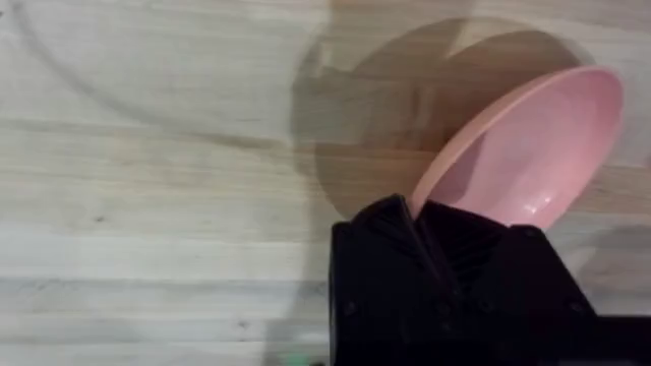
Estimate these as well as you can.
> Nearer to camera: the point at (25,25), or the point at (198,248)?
The point at (25,25).
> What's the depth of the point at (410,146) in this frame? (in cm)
About 25.3cm.
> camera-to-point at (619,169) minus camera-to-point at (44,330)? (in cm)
About -4.6cm.
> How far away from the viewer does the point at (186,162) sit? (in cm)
About 24.5cm.
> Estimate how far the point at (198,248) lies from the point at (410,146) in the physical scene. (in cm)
About 17.8cm.
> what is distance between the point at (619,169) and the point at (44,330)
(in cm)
About 49.8cm.
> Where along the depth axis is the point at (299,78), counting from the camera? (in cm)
About 21.7cm.
